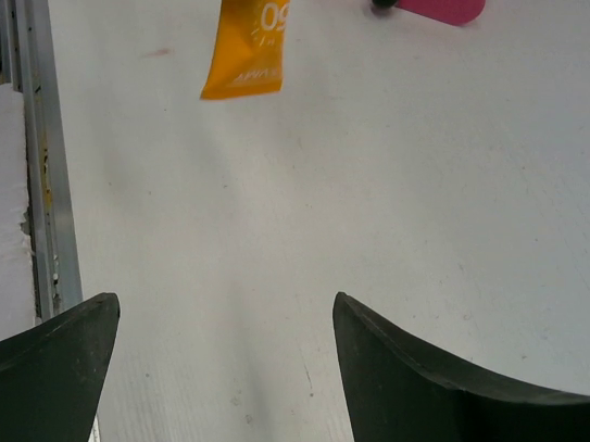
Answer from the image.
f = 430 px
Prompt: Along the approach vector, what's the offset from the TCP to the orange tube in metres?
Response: About 0.108 m

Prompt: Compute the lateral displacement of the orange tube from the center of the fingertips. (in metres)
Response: Right: 0.008 m

